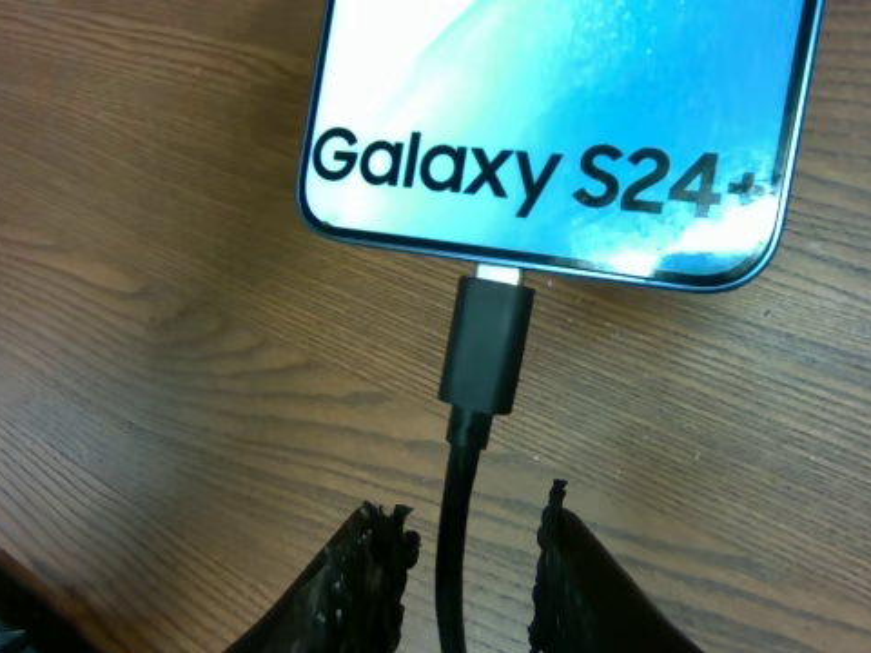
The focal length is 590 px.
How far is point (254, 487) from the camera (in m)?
0.32
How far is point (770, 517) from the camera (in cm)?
23.4
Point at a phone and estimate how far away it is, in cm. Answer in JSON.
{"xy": [548, 135], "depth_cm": 8.9}
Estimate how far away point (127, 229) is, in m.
0.38
